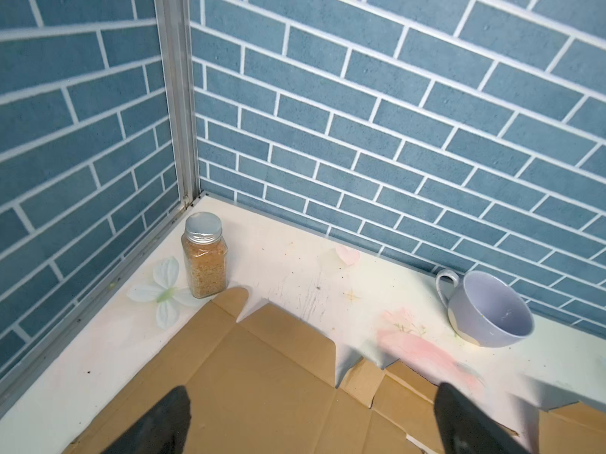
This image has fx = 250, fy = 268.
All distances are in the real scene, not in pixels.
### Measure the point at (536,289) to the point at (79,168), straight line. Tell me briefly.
approx 0.829 m

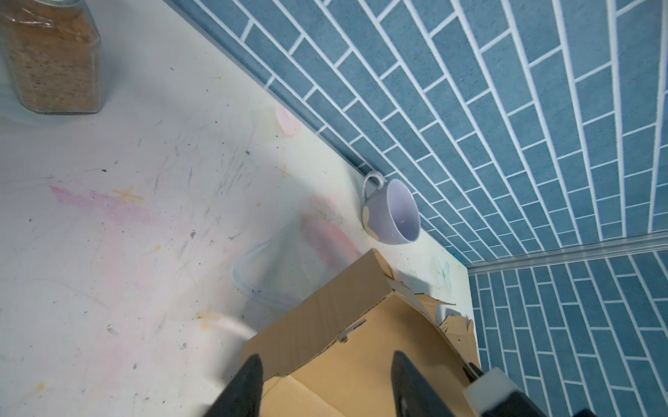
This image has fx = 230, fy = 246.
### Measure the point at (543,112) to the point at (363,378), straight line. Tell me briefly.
approx 0.483 m

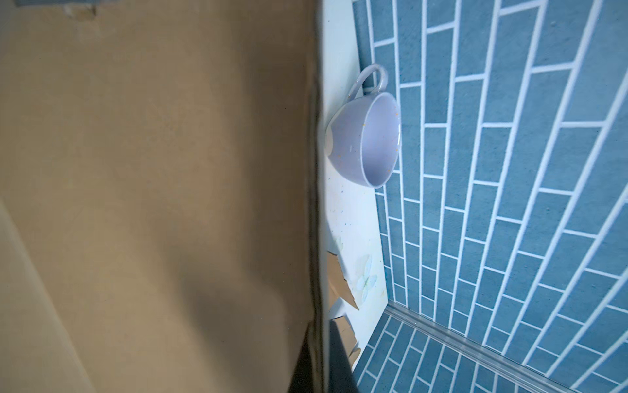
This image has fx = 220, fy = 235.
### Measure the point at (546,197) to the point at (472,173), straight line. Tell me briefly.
approx 0.101 m

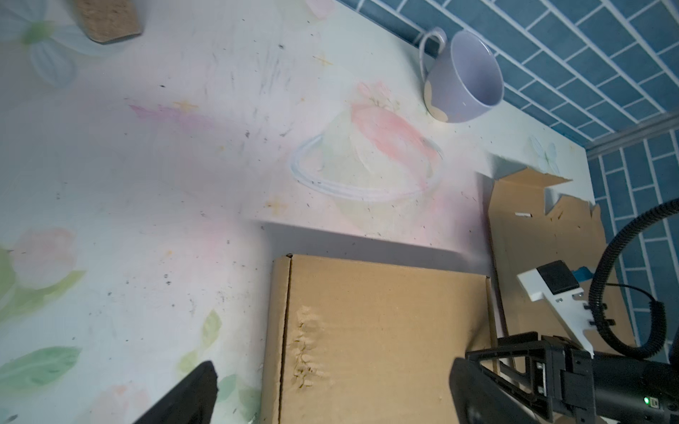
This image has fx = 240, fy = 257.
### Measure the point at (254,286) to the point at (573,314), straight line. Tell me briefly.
approx 0.344 m

